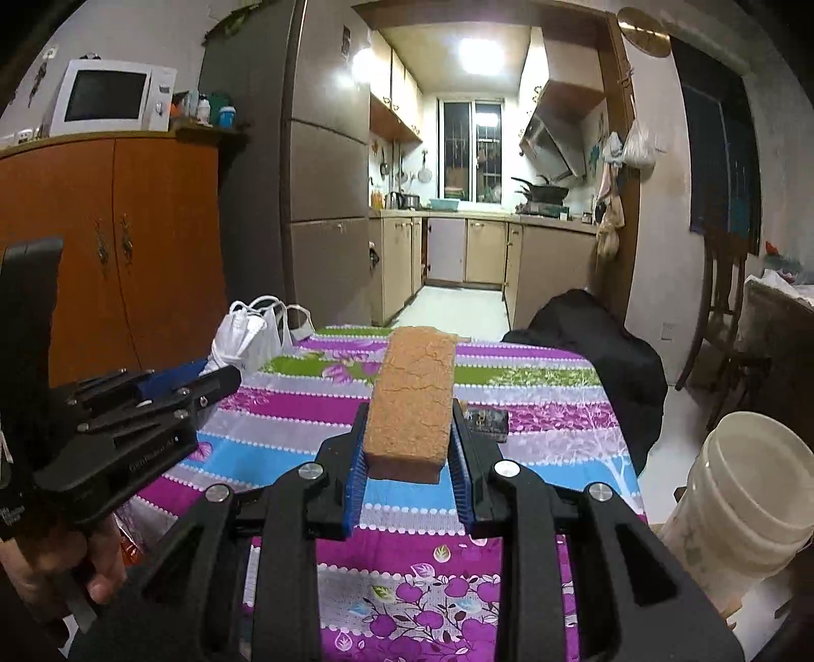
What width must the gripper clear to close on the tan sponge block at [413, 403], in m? 0.027m
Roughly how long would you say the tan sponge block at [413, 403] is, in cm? 5.6cm
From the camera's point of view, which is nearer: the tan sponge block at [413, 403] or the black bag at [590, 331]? The tan sponge block
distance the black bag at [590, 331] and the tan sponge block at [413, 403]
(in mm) 1372mm
